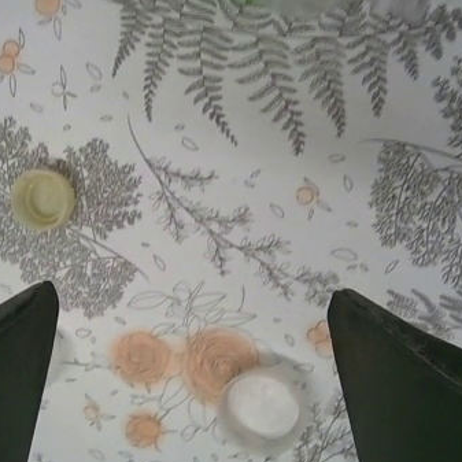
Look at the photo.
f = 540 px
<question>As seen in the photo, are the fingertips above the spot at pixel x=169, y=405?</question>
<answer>Yep.</answer>
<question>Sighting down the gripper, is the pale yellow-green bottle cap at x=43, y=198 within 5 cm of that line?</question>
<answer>Nope.</answer>
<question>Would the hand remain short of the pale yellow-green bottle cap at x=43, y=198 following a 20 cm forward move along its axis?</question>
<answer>Nope.</answer>
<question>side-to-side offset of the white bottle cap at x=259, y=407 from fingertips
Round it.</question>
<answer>Right by 3 cm.</answer>
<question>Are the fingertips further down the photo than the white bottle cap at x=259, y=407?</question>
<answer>Nope.</answer>
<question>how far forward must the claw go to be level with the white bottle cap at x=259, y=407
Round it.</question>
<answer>Around 2 cm.</answer>
